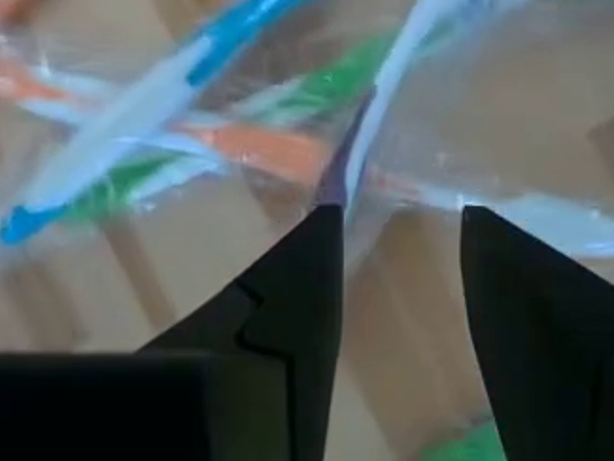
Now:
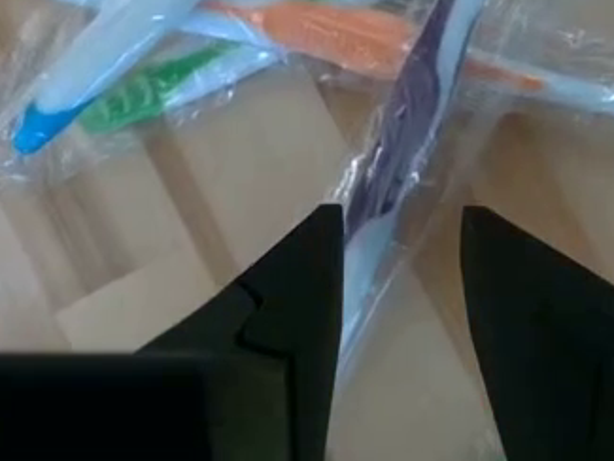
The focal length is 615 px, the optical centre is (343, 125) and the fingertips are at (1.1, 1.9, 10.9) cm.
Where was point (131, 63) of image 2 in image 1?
[105, 169]
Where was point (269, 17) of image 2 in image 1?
[217, 137]
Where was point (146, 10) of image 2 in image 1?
[123, 129]
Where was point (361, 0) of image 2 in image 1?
[288, 124]
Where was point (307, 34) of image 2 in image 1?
[247, 150]
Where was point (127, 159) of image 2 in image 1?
[90, 246]
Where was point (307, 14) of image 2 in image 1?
[247, 134]
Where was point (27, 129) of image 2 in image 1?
[14, 224]
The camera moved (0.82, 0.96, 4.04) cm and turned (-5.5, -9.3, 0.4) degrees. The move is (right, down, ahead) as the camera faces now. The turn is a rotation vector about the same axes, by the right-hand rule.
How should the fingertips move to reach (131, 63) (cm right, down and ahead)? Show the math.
In image 1: (105, 169)
Lens distortion: small
Corrected for the turn = (105, 169) rotated by (5.5, 9.3, -0.4) degrees = (214, 110)
Disparity in x = 214 − 131 = 83 px
Pixels from centre = 214 − 343 = -129 px
Depth = (focal length × move right − pixels from centre × move ahead) / disparity = (615 × 0.82 − (-129) × 4.04) / 83 = (504.3 − (-521.16)) / 83 = 1025.46 / 83 = 12.4 cm
Right of the camera = (x − centre x) × depth / focal length = (131 − 343) × 12.4 / 615 = -4.3 cm
Down from the camera = (y − centre y) × depth / focal length = (63 − 125) × 12.4 / 615 = -1.3 cm
Offset = (right, down, depth) − fingertips = (-4.3, -1.3, 12.4) − (1.1, 1.9, 10.9) = (-5.4, -3.2, 1.5) cm
Would closing now pinch that exact spot? no
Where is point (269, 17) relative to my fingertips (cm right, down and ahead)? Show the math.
In image 1: (217, 137)
Lens distortion: small
Corrected for the turn = (217, 137) rotated by (5.5, 9.3, -0.4) degrees = (318, 79)
Disparity in y = 79 − 17 = 62 px
Pixels from centre = 79 − 125 = -46 px
Depth = (focal length × move down − pixels from centre × move ahead) / disparity = (615 × 0.96 − (-46) × 4.04) / 62 = (590.4 − (-185.84)) / 62 = 776.24 / 62 = 12.5 cm
Right of the camera = (x − centre x) × depth / focal length = (269 − 343) × 12.5 / 615 = -1.5 cm
Down from the camera = (y − centre y) × depth / focal length = (17 − 125) × 12.5 / 615 = -2.2 cm
Offset = (right, down, depth) − fingertips = (-1.5, -2.2, 12.5) − (1.1, 1.9, 10.9) = (-2.6, -4.1, 1.6) cm
Would closing now pinch that exact spot? no
